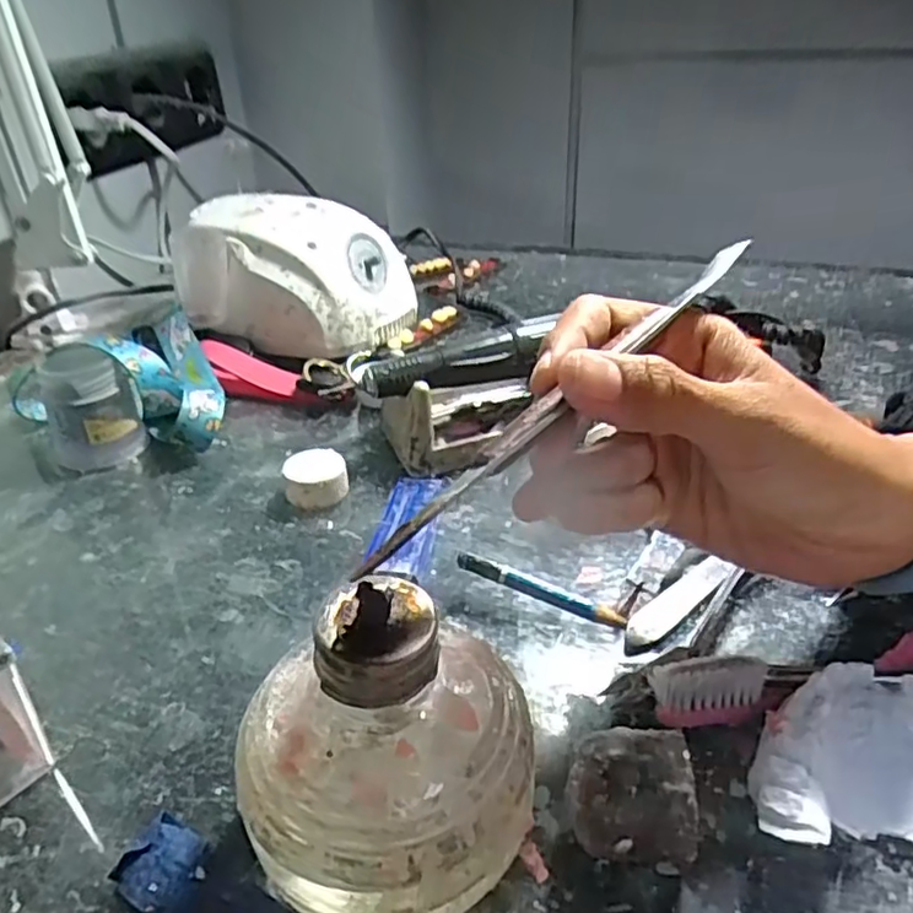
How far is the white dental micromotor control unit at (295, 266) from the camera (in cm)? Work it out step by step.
Opposite edges: (173, 275), (410, 275)
True size: about 15.1 cm
Size in pixels = 410 - 173 = 237 px
Focal length: about 750 px
Distance from the camera = focal length * true size / size in pixels = 750 * 15.1 / 237 = 47.8 cm
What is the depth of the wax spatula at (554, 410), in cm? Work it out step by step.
Opposite edges: (350, 581), (745, 241)
True size: about 14.1 cm
Size in pixels = sqrt((745 - 350)^2 + (581 - 241)^2) = 521 px
Distance from the camera = focal length * true size / size in pixels = 750 * 14.1 / 521 = 20.3 cm
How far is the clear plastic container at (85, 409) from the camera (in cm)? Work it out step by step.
Opposite edges: (79, 344), (105, 469)
True size: about 6.4 cm
Size in pixels = sqrt((105 - 79)^2 + (469 - 344)^2) = 128 px
Distance from the camera = focal length * true size / size in pixels = 750 * 6.4 / 128 = 37.5 cm
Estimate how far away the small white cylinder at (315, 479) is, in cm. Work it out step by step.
Opposite edges: (282, 478), (348, 479)
True size: about 3.0 cm
Size in pixels = sqrt((348 - 282)^2 + (479 - 478)^2) = 66 px
Distance from the camera = focal length * true size / size in pixels = 750 * 3.0 / 66 = 34.1 cm
